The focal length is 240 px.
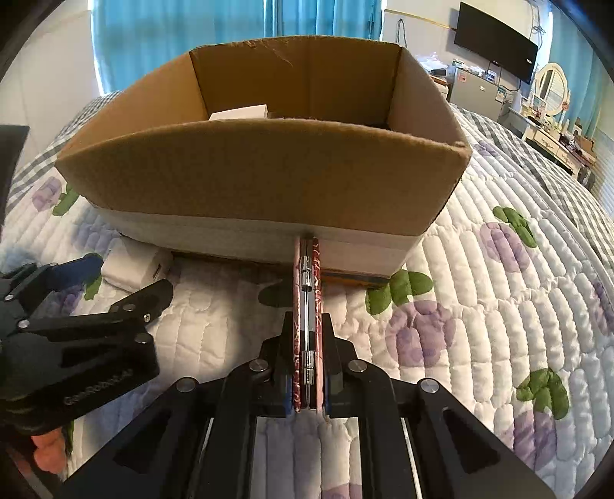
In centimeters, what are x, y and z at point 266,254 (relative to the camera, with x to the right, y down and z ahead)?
(-2.0, -0.2, 11.9)

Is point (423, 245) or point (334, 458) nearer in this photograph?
point (334, 458)

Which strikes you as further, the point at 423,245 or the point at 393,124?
the point at 393,124

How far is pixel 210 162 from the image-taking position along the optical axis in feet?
0.219

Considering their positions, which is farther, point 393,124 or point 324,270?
point 393,124

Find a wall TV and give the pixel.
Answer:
(495, 42)

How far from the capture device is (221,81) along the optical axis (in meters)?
0.186

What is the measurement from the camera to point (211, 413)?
60mm

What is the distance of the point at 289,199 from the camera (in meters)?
0.078

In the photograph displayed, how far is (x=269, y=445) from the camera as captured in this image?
93 mm

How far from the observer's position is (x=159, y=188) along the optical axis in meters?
0.079

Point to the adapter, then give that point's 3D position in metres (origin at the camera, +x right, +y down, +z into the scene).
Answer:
(132, 269), at (-0.118, 0.008, 0.130)

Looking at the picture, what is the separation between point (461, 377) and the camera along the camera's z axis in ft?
0.326

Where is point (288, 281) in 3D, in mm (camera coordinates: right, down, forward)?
(-12, 15, 152)

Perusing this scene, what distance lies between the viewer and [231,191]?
7.9cm

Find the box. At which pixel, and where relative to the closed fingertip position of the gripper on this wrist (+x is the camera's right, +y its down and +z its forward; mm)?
(269, 173), offset (-13, -62, -60)

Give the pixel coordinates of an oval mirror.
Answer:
[553, 88]

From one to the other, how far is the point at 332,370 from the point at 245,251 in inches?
2.93

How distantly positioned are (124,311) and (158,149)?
0.255 ft

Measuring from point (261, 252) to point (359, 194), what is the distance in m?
0.064

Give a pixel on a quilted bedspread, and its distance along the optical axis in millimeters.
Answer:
(499,307), 112 millimeters

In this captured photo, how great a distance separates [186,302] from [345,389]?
11.6cm
